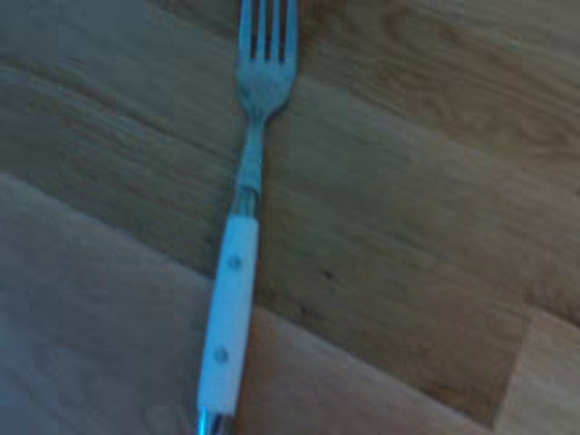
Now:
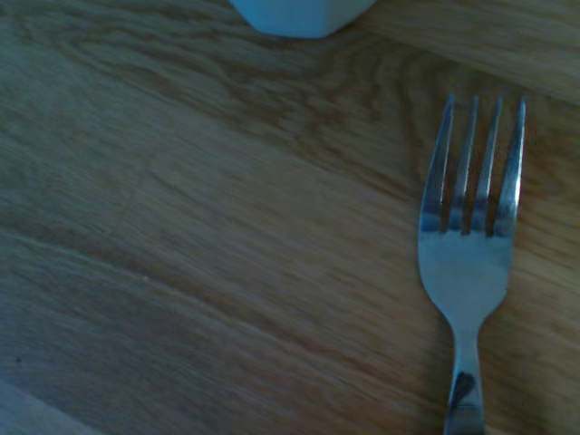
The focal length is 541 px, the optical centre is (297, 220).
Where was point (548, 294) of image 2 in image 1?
[316, 98]
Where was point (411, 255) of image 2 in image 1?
[232, 75]
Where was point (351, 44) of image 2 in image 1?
out of view
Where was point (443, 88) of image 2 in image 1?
out of view
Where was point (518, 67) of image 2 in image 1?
out of view
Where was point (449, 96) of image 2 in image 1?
out of view
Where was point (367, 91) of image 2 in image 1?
out of view
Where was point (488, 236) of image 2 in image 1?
[281, 62]
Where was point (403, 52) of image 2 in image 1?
out of view
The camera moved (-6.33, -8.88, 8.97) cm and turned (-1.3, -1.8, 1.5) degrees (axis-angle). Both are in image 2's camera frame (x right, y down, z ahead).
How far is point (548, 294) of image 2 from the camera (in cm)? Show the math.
Same point in image 1: (316, 98)
Lens distortion: small
Without the rotation = (316, 98) rotated by (1.3, 1.8, -1.5) degrees = (330, 84)
Shift in x = 330 - 548 = -218 px
Pixels from centre = 330 - 297 = 33 px
Depth = (focal length * move right - pixels from centre * move ahead) / shift = (541 * (-6.33) - 33 * 8.97) / (-218) = (-3424.53 - 296.01) / (-218) = -3720.54 / (-218) = 17.1 cm
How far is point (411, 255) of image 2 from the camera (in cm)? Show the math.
Same point in image 1: (232, 75)
Lens distortion: small
Without the rotation = (232, 75) rotated by (1.3, 1.8, -1.5) degrees = (245, 64)
Shift in y = 64 - 255 = -191 px
Pixels from centre = 64 - 220 = -156 px
Depth = (focal length * move down - pixels from centre * move ahead) / shift = (541 * (-8.88) - (-156) * 8.97) / (-191) = (-4804.08 - (-1399.32)) / (-191) = -3404.76 / (-191) = 17.8 cm
